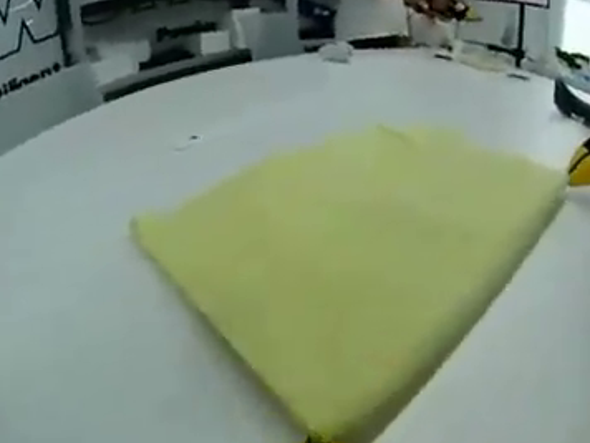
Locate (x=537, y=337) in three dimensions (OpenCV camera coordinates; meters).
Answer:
(0.131, 0.057, 0.148)

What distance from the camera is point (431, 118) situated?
0.469 meters

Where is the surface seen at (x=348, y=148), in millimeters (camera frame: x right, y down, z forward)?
(54, -76, 352)

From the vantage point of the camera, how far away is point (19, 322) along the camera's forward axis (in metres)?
0.181

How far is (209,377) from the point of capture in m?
0.147

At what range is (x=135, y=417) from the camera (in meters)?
0.129

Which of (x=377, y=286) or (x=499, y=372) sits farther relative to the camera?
(x=377, y=286)

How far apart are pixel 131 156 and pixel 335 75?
1.735 ft

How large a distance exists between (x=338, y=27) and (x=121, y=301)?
1724 millimetres

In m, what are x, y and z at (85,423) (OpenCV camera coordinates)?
(-0.102, 0.089, 0.124)

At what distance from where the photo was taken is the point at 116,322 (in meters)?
0.178

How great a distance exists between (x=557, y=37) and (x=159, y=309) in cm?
576.3

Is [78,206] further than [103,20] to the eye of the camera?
No

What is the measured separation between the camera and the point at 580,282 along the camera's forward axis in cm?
18.0

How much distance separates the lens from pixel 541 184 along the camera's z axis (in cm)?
28.2

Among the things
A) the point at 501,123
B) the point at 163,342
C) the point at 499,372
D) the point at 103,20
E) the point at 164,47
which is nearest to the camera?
the point at 499,372

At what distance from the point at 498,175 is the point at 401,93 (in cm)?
35.9

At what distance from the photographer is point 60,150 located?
1.702ft

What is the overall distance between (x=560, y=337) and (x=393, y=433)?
0.116 meters

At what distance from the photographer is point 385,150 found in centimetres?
34.4

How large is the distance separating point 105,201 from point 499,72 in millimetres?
1391

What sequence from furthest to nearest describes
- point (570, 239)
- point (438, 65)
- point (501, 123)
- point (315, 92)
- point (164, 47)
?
point (164, 47) > point (438, 65) > point (315, 92) > point (501, 123) > point (570, 239)

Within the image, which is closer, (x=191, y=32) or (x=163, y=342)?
(x=163, y=342)
